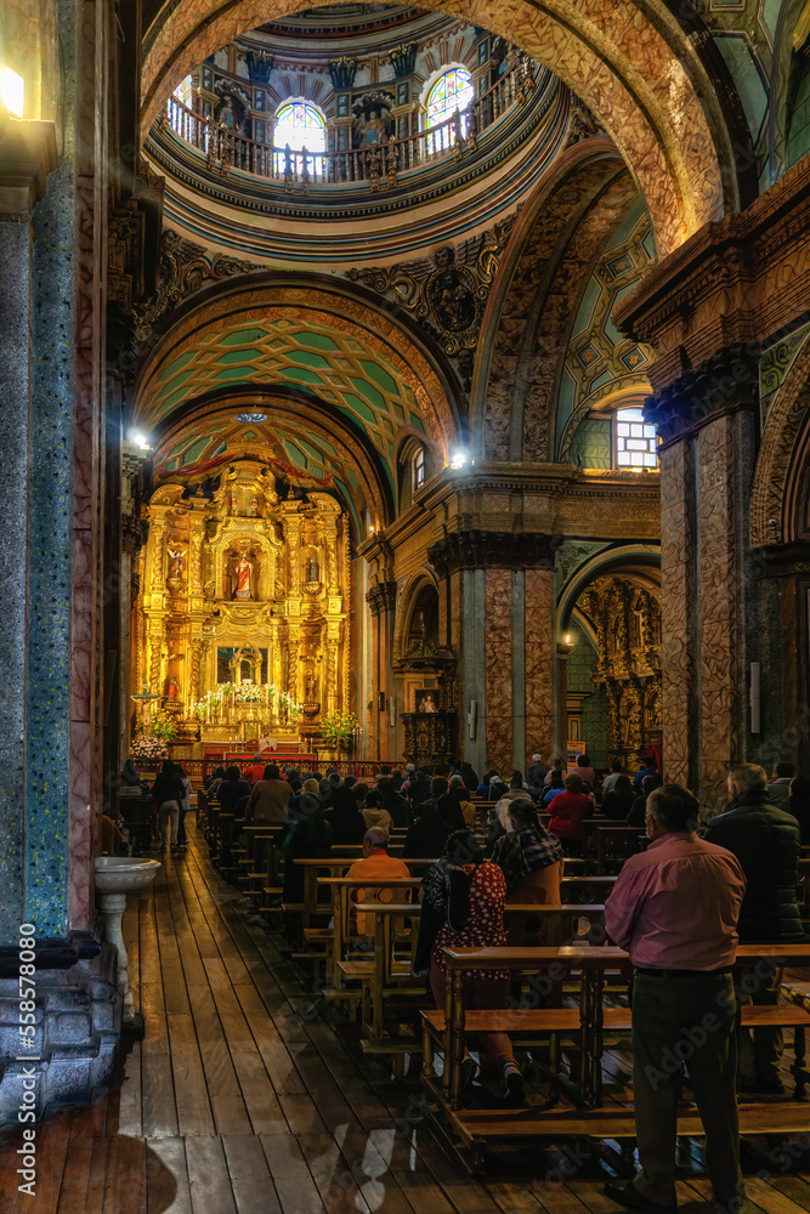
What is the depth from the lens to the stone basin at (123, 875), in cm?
539.8
